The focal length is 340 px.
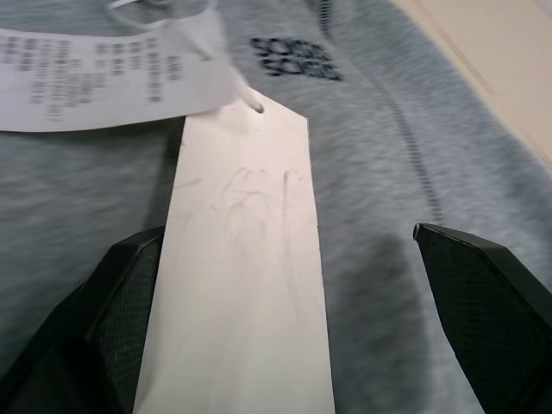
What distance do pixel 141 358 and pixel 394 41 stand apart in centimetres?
20.3

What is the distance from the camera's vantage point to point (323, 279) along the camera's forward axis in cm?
9.9

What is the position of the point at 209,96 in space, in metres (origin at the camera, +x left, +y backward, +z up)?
(0.020, -0.107, 0.035)

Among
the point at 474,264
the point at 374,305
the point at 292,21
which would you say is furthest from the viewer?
the point at 292,21

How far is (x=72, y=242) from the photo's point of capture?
0.087 m

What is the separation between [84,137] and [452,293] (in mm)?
110

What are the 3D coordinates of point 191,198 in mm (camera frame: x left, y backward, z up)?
(21, -91, 2)

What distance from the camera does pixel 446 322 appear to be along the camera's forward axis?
8.4cm

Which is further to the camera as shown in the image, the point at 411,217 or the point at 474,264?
the point at 411,217

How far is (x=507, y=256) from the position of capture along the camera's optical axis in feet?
0.232

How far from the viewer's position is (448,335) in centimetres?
8.3

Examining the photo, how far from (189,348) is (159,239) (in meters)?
0.027

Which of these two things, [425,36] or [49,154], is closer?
[49,154]

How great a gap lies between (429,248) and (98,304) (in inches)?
3.17

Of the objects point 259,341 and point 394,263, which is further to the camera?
point 394,263

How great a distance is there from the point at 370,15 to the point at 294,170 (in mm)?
150

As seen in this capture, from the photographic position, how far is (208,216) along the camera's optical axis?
91 millimetres

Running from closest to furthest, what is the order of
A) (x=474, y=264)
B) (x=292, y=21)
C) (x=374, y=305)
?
(x=474, y=264) < (x=374, y=305) < (x=292, y=21)

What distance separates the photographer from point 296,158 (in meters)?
0.115

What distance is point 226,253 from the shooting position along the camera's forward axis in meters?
0.088

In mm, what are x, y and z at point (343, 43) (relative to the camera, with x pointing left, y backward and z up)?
(-38, -181, 86)

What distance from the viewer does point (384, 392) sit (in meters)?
0.087

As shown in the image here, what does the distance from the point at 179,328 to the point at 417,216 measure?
0.297ft
